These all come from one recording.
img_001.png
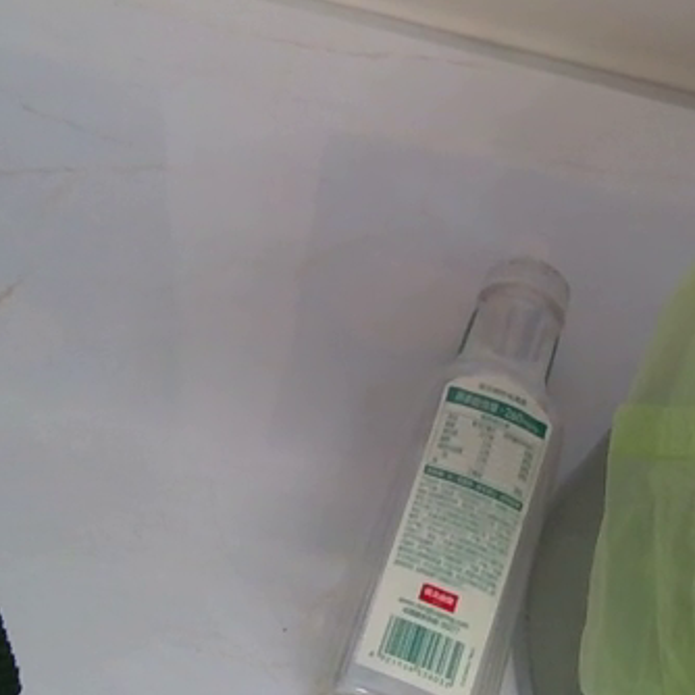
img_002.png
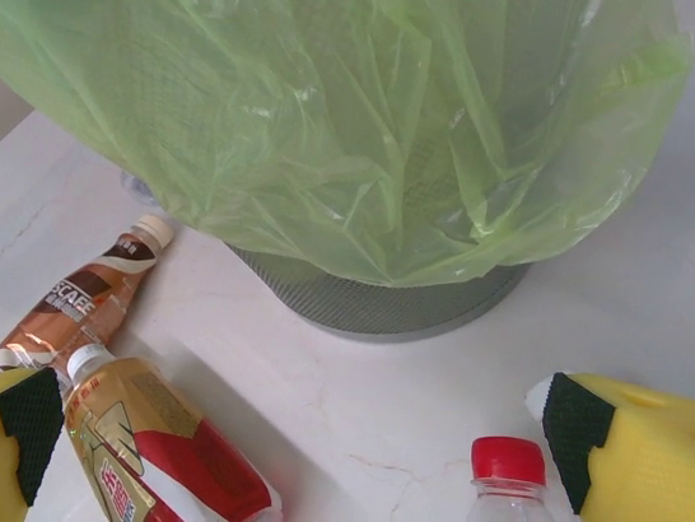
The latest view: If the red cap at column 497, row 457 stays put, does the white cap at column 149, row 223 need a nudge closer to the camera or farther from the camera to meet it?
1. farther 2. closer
2.
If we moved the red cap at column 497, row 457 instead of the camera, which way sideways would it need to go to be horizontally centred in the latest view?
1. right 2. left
2.
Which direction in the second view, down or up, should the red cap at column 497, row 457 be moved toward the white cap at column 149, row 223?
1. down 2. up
2.
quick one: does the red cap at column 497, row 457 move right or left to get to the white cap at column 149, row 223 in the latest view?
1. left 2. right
1.
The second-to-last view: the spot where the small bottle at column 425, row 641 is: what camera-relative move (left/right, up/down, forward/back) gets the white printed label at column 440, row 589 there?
left by 0.005 m, then down by 0.014 m, then back by 0.009 m
